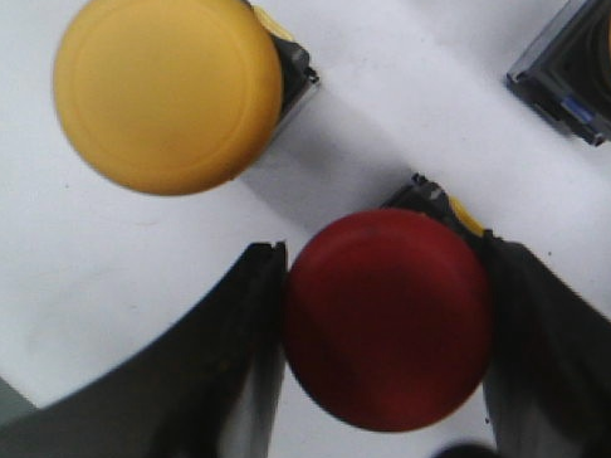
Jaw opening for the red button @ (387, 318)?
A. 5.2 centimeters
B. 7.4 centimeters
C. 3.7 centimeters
C

